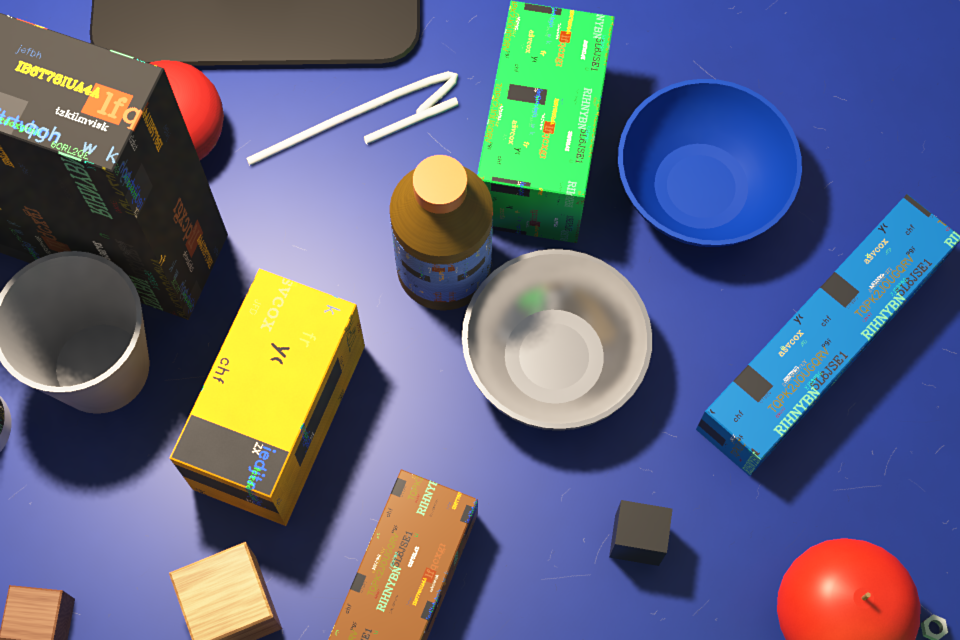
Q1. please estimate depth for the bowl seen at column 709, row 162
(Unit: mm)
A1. 984

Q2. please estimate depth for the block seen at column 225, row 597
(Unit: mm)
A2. 845

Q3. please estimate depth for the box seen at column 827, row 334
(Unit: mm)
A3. 905

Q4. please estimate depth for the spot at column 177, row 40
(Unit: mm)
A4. 1006

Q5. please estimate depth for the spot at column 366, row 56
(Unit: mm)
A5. 1003

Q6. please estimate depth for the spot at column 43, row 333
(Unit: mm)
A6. 914

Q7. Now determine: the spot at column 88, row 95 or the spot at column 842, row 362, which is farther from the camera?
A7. spot at column 842, row 362

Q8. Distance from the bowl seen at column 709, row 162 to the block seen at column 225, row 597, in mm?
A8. 412

